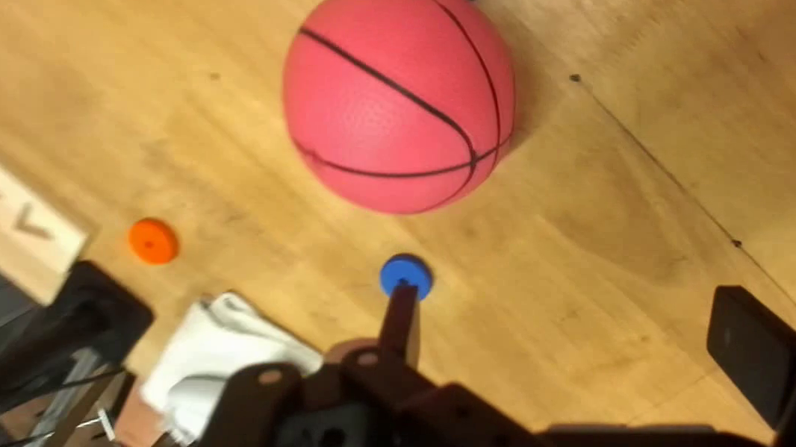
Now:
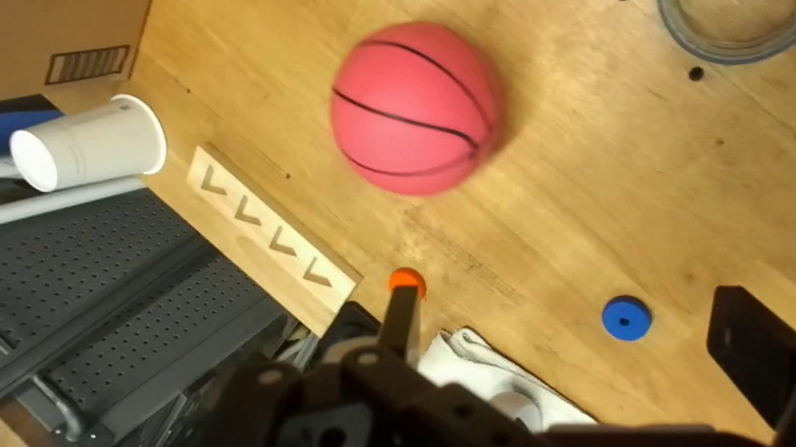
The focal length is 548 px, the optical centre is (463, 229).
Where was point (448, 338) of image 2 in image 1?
[208, 305]
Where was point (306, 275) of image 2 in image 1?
[18, 225]
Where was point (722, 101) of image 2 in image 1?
[499, 31]
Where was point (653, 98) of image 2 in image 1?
hidden
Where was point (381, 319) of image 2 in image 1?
[125, 282]
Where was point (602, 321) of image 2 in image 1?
[380, 282]
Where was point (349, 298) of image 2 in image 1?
[82, 255]
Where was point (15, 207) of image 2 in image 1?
out of view
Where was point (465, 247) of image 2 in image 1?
[223, 194]
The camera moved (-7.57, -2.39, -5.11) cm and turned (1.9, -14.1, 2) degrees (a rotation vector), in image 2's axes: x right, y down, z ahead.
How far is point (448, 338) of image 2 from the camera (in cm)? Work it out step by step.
In image 1: (208, 305)
Lens distortion: small
With the camera's turn undone = (208, 305) rotated by (-1.9, 14.1, -2) degrees = (360, 323)
Disparity in x = 360 - 448 = -88 px
Pixels from centre = 360 - 463 = -103 px
Depth = (focal length · move right - pixels from centre · move ahead) / disparity = (548 · (-7.57) - (-103) · (-5.11)) / (-88) = (-4148.36 - 526.33) / (-88) = -4674.69 / (-88) = 53.1 cm
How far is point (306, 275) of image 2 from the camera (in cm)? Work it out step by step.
In image 1: (18, 225)
Lens distortion: small
With the camera's turn undone = (18, 225) rotated by (-1.9, 14.1, -2) degrees = (208, 254)
Disparity in x = 208 - 306 = -98 px
Pixels from centre = 208 - 463 = -255 px
Depth = (focal length · move right - pixels from centre · move ahead) / disparity = (548 · (-7.57) - (-255) · (-5.11)) / (-98) = (-4148.36 - 1303.05) / (-98) = -5451.41 / (-98) = 55.6 cm
